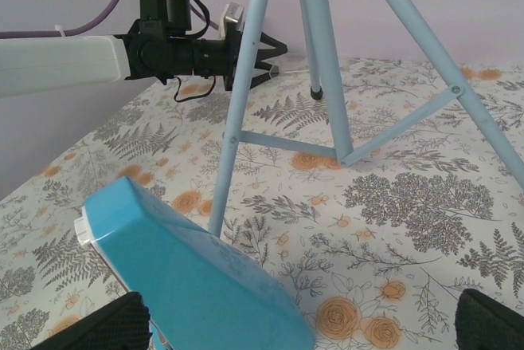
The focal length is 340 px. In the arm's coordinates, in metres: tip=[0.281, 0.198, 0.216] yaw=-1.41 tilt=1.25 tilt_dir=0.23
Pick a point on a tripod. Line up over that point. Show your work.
Tripod: at (316, 13)
Spot straight below the gripper: below the image
Gap right in the image ≈ 0.010 m
Gap up in the image ≈ 0.245 m
Image right, in the arm's axes = (cos(yaw), sin(yaw)) = (cos(-1.41), sin(-1.41)) = (0.160, -0.987)
Image up, in the arm's axes = (-sin(yaw), cos(yaw)) = (0.987, 0.160)
Move = gap right · image right + gap up · image up = 0.010 · (0.160, -0.987) + 0.245 · (0.987, 0.160) = (0.243, 0.029) m
Goal = tip + move = (0.281, 0.198) + (0.243, 0.029) = (0.524, 0.227) m
Length of the move = √(0.243² + 0.029²) = 0.245 m
Lined up before the move (within 0.02 m)? 0.245 ≥ 0.02, so no
